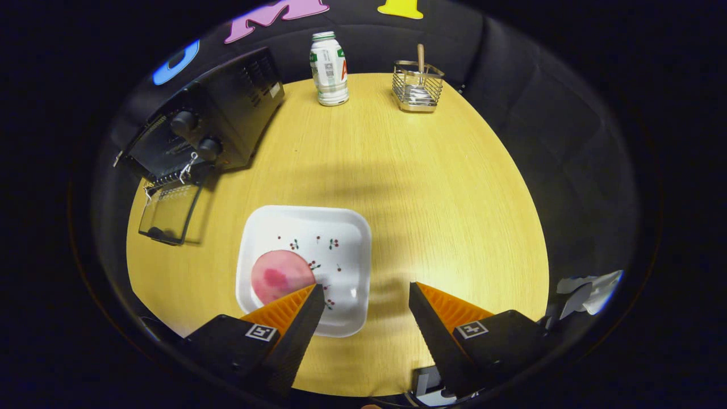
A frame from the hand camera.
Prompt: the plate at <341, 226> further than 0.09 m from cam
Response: yes

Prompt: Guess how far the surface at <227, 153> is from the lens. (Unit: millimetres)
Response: 195

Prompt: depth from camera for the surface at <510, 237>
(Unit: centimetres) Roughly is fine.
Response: 20

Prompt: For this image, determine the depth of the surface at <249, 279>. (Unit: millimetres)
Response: 180

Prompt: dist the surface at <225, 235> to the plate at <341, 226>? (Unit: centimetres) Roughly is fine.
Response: 18

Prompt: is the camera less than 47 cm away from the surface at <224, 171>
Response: yes

